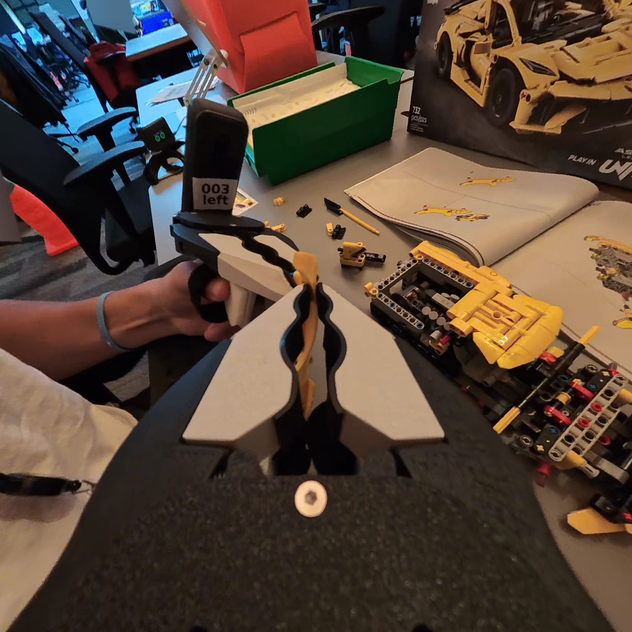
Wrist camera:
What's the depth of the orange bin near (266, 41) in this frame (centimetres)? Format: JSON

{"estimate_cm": 77.1}

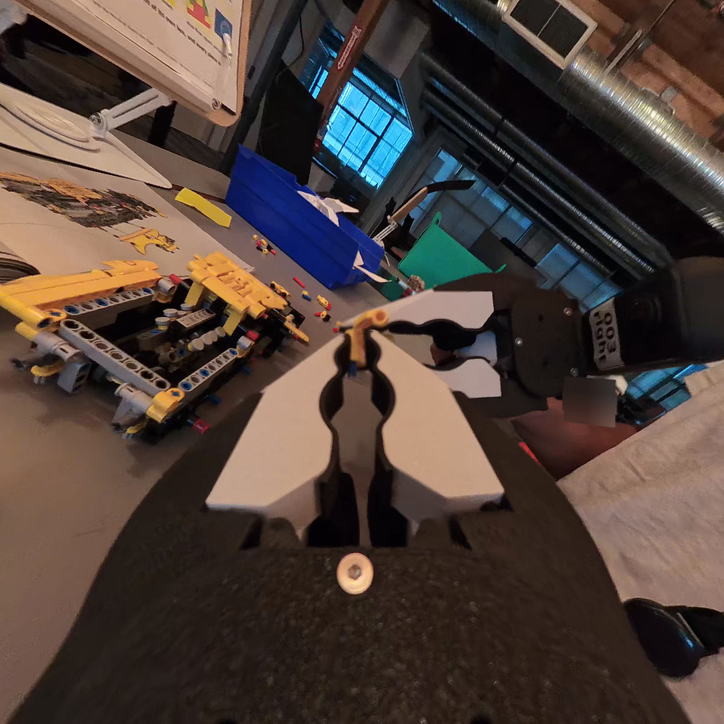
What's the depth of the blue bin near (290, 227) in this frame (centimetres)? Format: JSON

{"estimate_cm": 55.4}

